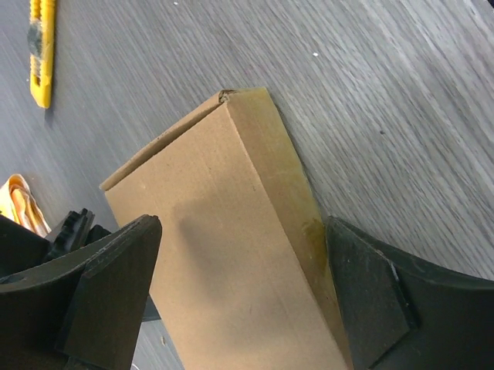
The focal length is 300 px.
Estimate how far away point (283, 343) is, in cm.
14.8
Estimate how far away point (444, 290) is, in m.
0.06
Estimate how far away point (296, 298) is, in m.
0.14
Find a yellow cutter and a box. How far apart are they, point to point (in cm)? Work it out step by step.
Yellow cutter: at (42, 21), depth ≈ 23.6 cm
Box: at (242, 290), depth ≈ 15.4 cm
Difference in the image plane ≈ 24.3 cm
Depth difference = 23.6 - 15.4 = 8.2 cm
Total distance = sqrt(difference in the image plane^2 + depth difference^2) = sqrt(24.3^2 + 8.2^2) = 25.6 cm
